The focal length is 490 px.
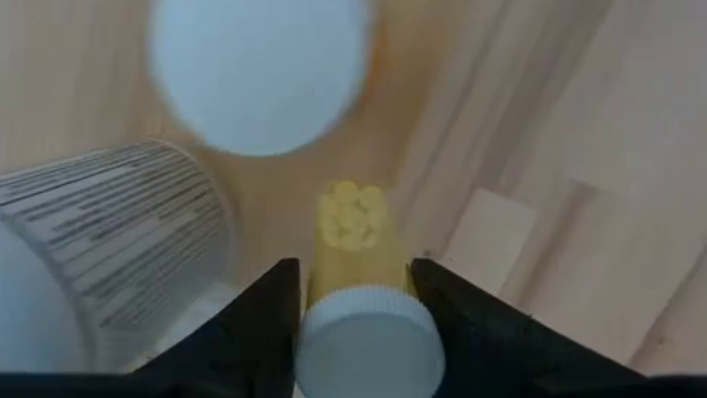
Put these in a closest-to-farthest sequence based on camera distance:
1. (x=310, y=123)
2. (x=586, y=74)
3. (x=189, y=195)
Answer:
(x=310, y=123), (x=189, y=195), (x=586, y=74)

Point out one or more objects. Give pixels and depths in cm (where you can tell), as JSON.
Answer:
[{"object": "small amber bottle", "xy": [354, 229]}, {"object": "large white bottle", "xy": [91, 220], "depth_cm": 10.9}]

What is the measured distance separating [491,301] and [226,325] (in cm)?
4.5

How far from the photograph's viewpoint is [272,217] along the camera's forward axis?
17.2 cm

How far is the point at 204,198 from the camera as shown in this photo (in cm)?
16.1

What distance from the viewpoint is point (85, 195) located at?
0.378 feet

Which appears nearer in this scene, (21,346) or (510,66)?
(21,346)

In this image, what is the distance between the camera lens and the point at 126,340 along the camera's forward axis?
0.365 ft

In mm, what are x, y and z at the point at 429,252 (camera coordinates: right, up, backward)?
(49, -35, -321)

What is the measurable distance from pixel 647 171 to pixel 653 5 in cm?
9.0

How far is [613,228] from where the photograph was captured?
0.990 feet

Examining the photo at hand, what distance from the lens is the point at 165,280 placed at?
130 mm

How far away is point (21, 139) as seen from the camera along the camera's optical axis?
6.82 inches

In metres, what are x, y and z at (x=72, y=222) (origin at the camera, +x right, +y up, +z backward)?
(-0.064, -0.005, -0.104)

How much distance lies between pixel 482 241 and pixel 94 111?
0.24m

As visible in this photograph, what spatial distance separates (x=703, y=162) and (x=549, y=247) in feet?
0.31

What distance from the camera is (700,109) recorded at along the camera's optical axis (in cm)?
27.8

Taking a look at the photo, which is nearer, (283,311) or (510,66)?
(283,311)
